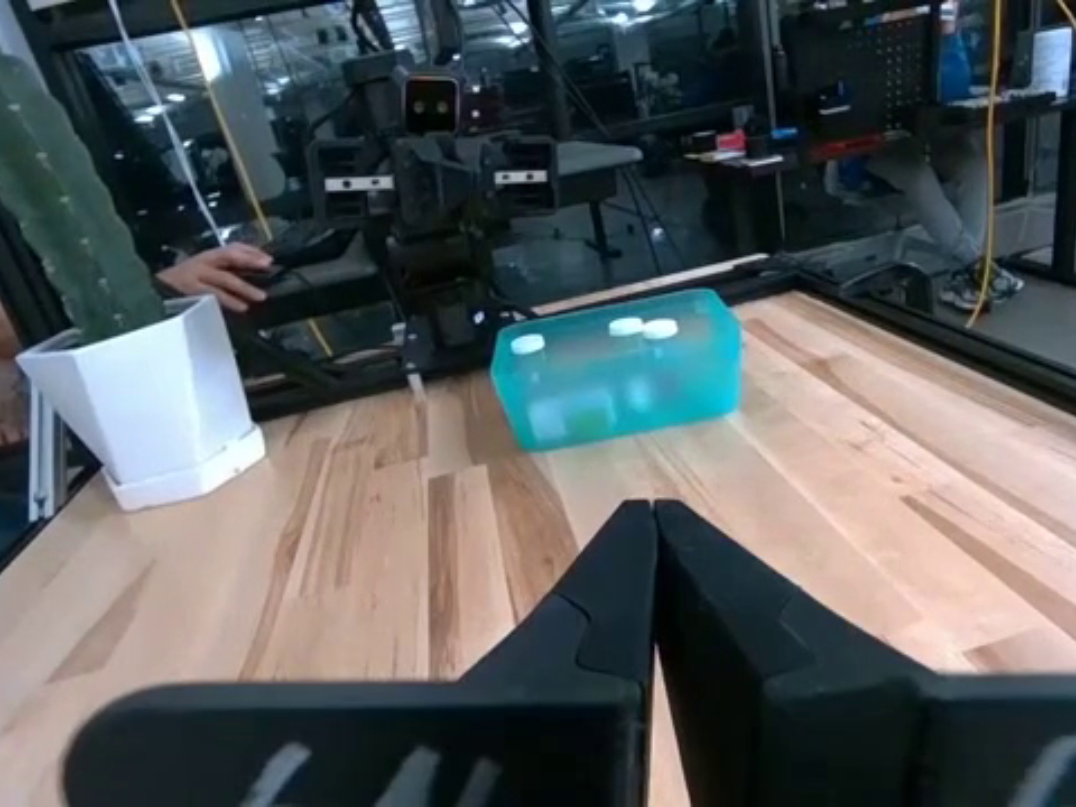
**check: width of the teal bin < 39cm? (Y/N)**
Y

**what's the real distance the teal bin at pixel <613, 370> to the cap at pixel <624, 326>**
~6.3cm

